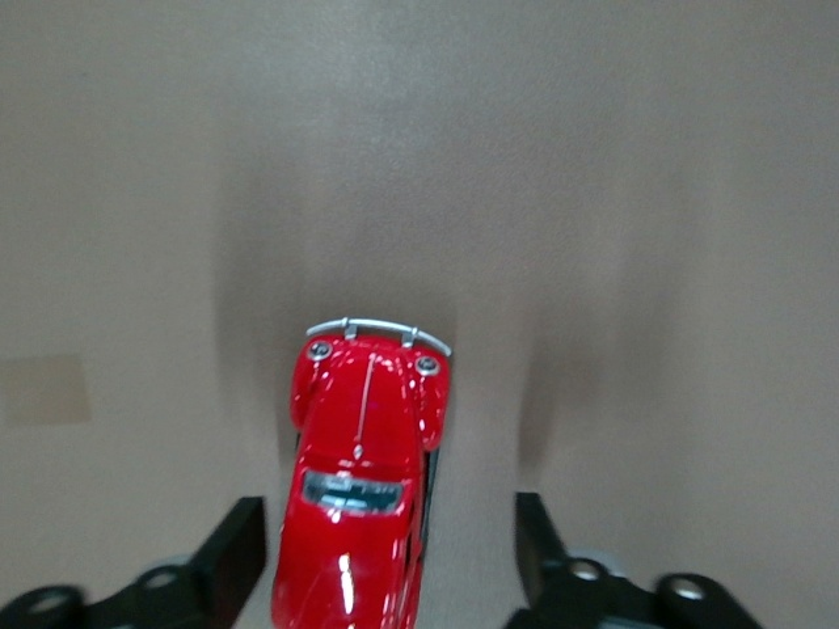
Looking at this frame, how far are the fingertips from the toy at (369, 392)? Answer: The Euclidean distance from the gripper fingertips to the toy at (369, 392) is 0.051 m.
